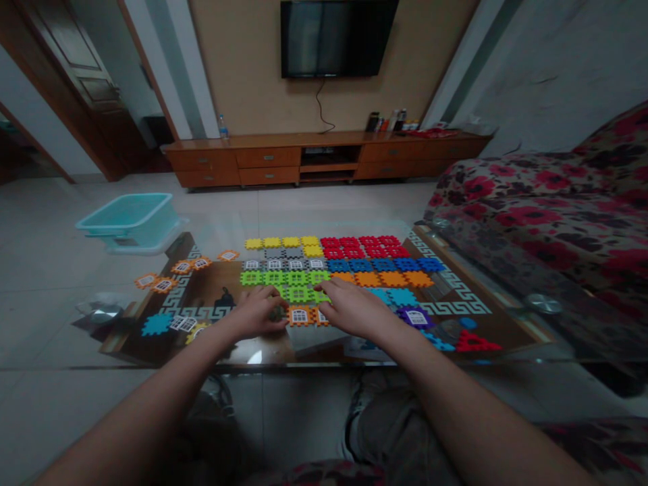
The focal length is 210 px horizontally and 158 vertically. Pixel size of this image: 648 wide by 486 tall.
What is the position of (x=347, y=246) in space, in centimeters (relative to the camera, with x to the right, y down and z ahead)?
(6.5, 1.4, 63.8)

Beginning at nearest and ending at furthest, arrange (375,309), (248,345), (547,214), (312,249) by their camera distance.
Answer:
(375,309) < (312,249) < (248,345) < (547,214)

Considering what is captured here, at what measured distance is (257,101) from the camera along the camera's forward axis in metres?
1.583

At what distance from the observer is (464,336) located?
452 mm

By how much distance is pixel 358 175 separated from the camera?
74.65 inches

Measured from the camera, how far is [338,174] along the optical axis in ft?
6.417

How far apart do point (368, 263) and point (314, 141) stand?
1.829 meters

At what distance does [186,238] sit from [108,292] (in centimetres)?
33.2

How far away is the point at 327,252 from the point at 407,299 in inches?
9.14

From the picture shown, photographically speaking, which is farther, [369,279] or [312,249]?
[312,249]

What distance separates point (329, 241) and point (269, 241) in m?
0.183

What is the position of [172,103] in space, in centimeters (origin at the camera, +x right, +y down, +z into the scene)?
(-114.8, -141.3, 138.3)

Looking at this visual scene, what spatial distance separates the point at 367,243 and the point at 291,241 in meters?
0.226

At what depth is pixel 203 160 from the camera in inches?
58.95

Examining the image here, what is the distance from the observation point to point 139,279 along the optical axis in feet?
1.452

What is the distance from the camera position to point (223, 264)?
0.949 meters

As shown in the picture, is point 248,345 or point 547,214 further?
point 547,214

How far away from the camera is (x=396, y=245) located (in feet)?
2.207

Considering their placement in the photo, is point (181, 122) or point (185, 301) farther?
point (181, 122)

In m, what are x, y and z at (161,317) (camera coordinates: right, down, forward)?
(-0.337, 0.209, 0.379)

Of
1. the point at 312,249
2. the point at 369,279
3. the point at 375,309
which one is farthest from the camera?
the point at 312,249

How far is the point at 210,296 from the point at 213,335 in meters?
0.572

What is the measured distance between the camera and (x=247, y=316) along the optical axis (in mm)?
326
